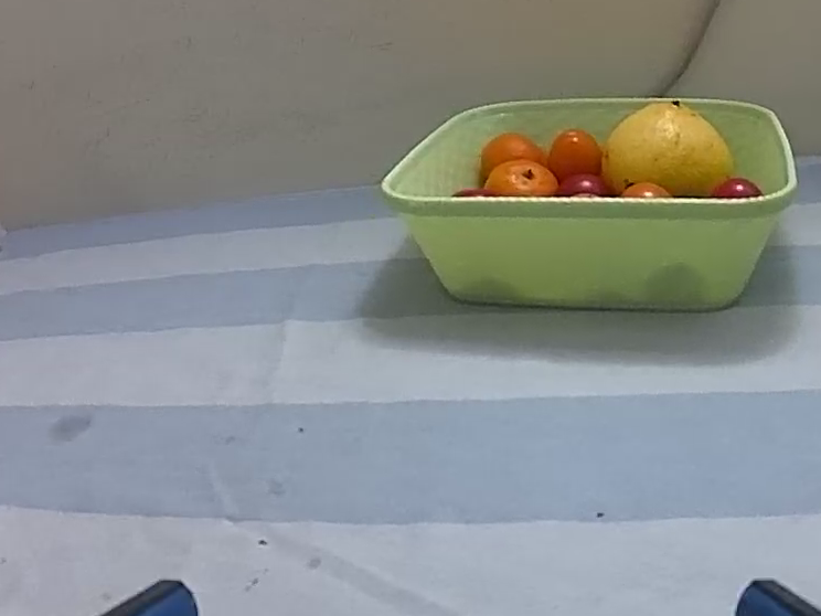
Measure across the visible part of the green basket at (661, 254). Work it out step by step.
Actual size ≈ 16.2 cm
Opposite edges: (386, 198), (783, 207)
Apparent size = √((783 − 386)² + (207 − 198)²) = 397 px
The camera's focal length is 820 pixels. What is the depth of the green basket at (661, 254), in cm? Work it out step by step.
Distance from the camera = focal length × actual size ÷ apparent size = 820 × 16.2 ÷ 397 = 33.5 cm
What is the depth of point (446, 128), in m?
0.432
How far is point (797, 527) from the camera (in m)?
0.235
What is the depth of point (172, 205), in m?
0.558
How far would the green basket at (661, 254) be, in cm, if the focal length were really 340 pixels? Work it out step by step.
Distance from the camera = focal length × actual size ÷ apparent size = 340 × 16.2 ÷ 397 = 13.9 cm
